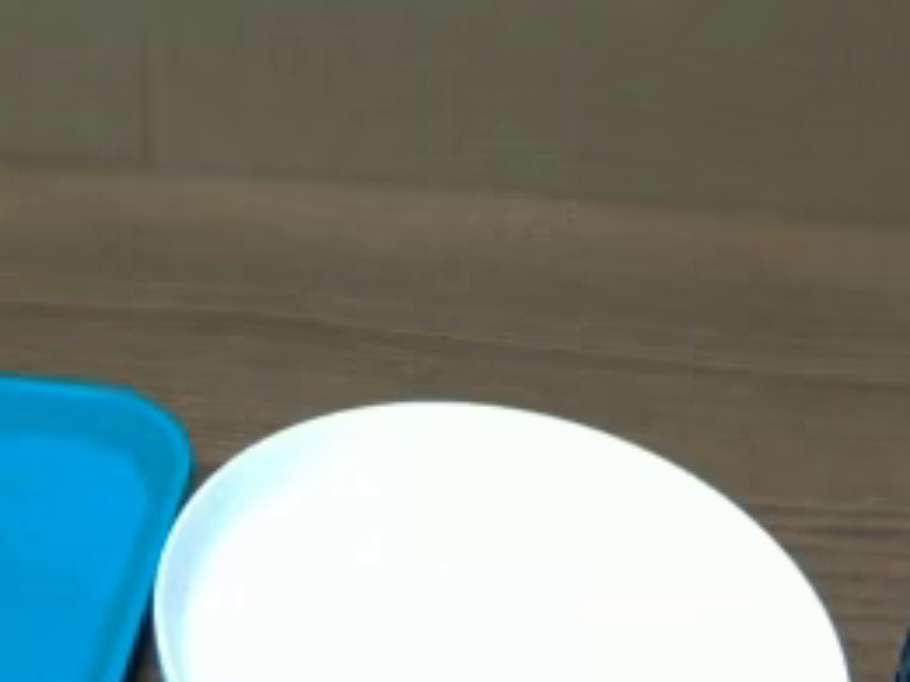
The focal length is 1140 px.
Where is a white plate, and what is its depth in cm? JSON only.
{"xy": [502, 645], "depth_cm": 33.0}
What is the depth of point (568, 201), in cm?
63.5
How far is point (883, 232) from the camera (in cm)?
60.9
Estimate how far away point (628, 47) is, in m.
0.610
